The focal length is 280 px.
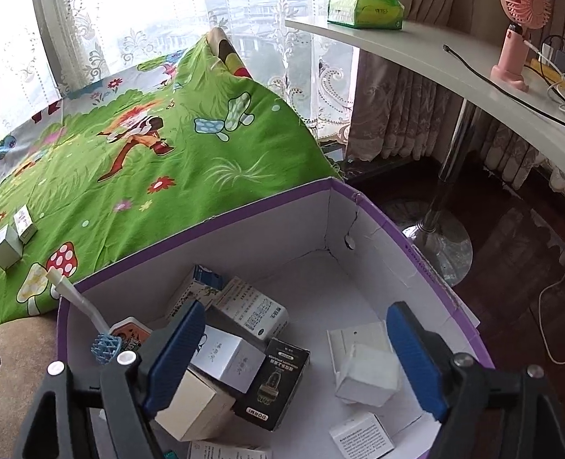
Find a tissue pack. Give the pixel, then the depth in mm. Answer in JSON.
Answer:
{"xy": [364, 9], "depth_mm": 373}

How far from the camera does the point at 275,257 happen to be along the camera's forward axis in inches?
12.31

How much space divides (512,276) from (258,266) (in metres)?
1.192

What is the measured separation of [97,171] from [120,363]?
14.07 inches

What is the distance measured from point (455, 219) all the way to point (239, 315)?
3.421ft

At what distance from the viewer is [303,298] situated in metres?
0.305

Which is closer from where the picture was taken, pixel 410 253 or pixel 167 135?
pixel 410 253

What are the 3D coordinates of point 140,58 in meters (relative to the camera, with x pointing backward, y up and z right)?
(-0.567, 0.455, -0.391)

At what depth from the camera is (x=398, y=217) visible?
975mm

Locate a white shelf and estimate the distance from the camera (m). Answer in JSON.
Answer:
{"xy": [449, 70], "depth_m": 0.259}

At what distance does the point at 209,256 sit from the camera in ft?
0.864

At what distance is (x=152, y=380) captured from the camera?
0.065 m

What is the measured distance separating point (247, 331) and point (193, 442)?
0.122m

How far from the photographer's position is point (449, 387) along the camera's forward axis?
0.061 metres

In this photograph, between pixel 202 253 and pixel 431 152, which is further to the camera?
pixel 431 152

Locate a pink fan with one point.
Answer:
[517,29]

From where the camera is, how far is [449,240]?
926 millimetres

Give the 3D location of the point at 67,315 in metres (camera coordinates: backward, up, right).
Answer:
(-0.194, -0.081, -0.205)

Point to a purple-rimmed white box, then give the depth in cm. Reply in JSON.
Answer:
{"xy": [212, 222], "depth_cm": 23.9}

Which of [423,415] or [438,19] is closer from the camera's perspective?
[423,415]

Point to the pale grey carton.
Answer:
(367, 374)

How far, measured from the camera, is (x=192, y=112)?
36.2cm
